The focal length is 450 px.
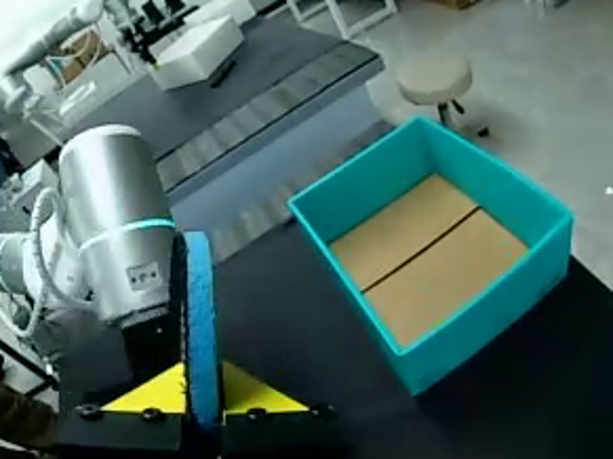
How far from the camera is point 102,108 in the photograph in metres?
2.27

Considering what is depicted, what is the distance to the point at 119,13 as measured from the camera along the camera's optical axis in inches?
52.06

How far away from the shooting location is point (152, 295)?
36.2cm

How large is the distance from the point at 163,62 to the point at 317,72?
2.694ft

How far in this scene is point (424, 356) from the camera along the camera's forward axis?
20.63 inches

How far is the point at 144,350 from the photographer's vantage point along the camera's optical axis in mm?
360

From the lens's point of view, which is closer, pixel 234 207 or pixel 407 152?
pixel 407 152

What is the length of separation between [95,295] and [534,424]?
54.9cm

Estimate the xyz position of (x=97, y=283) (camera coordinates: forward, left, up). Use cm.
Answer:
(36.8, 18.7, -5.1)

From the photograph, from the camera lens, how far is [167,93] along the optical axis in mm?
1906

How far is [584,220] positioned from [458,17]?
2.09 meters

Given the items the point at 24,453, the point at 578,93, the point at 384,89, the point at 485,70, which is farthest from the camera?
the point at 384,89

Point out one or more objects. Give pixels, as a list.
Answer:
- insole (196, 295)

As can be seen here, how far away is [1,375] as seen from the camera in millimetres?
2187

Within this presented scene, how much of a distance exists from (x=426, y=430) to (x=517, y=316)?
205 mm

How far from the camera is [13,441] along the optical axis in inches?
55.26

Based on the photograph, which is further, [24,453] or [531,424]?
[24,453]

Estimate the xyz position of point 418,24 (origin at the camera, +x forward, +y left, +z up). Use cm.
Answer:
(313.6, -94.0, 156.0)
